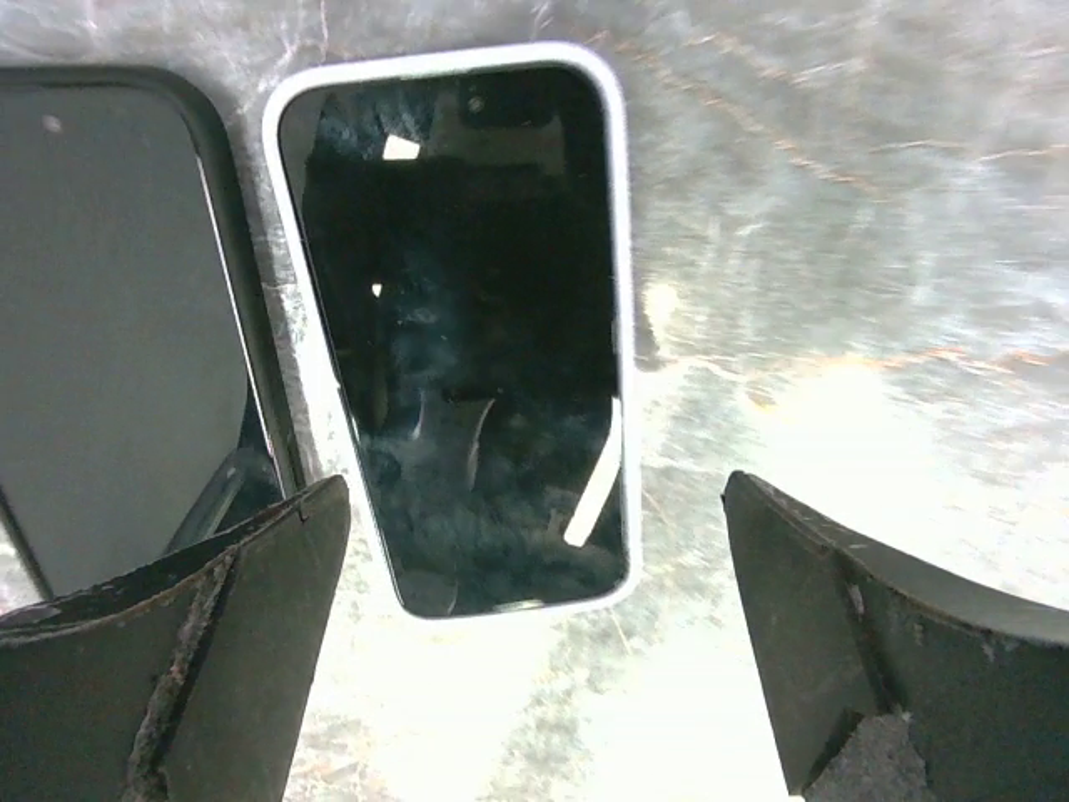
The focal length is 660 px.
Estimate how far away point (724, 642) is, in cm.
23.1
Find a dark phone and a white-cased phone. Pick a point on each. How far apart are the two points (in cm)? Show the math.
Dark phone: at (119, 316), depth ≈ 14.6 cm
White-cased phone: at (460, 335), depth ≈ 15.8 cm
Offset in the image plane ≈ 7.6 cm
Depth offset = 15.8 - 14.6 = 1.2 cm
Total distance = sqrt(offset in the image plane^2 + depth offset^2) = sqrt(7.6^2 + 1.2^2) = 7.7 cm
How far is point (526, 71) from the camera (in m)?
0.134
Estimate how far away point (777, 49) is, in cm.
14.7
